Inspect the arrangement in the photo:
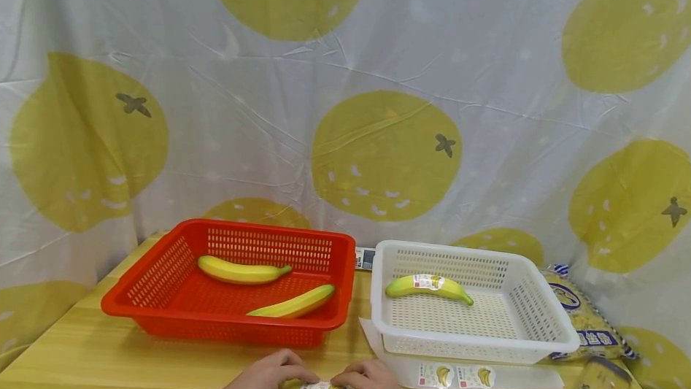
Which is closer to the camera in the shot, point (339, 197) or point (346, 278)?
point (346, 278)

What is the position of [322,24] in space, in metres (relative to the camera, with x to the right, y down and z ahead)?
(-0.038, -0.329, 0.626)

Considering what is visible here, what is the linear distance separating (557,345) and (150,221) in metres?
0.878

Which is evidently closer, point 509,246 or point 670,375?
point 670,375

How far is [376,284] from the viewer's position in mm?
610

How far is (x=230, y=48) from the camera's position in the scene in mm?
644

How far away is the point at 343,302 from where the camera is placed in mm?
570

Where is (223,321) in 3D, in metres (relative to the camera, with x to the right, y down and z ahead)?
(-0.188, 0.221, 0.564)

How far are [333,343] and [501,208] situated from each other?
1.601 ft

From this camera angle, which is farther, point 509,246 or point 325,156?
point 509,246

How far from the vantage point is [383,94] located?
26.13 inches

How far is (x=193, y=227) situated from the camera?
28.87 inches

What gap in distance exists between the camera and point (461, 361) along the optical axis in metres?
0.565

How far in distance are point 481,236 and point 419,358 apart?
14.84 inches

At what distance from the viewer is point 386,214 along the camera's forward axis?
0.810 m

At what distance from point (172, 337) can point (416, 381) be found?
400 mm

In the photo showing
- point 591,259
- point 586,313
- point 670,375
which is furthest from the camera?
point 591,259

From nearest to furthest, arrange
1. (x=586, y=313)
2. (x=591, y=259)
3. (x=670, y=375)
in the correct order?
(x=670, y=375) < (x=586, y=313) < (x=591, y=259)

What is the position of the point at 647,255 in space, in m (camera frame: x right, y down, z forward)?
(0.585, 0.131, 0.589)

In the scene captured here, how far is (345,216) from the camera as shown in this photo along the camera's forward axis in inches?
32.20

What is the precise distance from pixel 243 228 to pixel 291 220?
127mm

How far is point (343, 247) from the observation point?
2.309 ft

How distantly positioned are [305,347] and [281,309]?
0.270 feet
